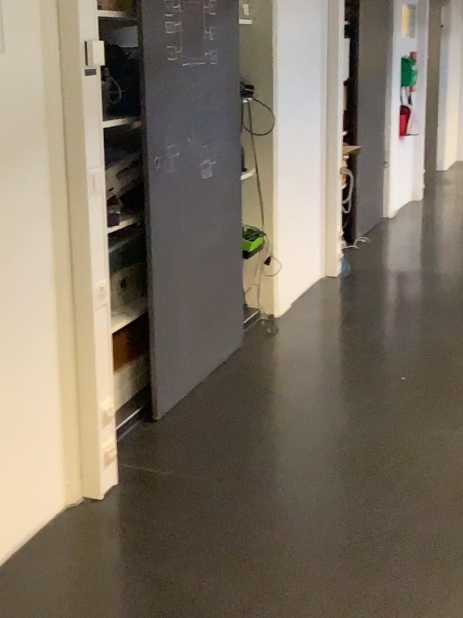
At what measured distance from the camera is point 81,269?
9.79ft

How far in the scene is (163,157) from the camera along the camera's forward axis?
3805mm

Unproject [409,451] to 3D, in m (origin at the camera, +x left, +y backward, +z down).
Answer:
(-0.66, -3.52, 0.53)

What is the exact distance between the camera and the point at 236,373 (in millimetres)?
4396

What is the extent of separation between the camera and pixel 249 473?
336 cm

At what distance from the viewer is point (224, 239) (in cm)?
428

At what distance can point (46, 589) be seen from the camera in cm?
264

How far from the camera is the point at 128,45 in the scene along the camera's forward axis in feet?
11.2

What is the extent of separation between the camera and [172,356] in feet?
13.2

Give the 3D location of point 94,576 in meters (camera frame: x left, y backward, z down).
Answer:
(0.40, -2.71, 0.77)

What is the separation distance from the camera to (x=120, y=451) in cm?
358

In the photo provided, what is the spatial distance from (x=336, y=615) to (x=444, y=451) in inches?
45.1

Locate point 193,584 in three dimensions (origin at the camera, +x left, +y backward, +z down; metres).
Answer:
(0.11, -2.67, 0.78)
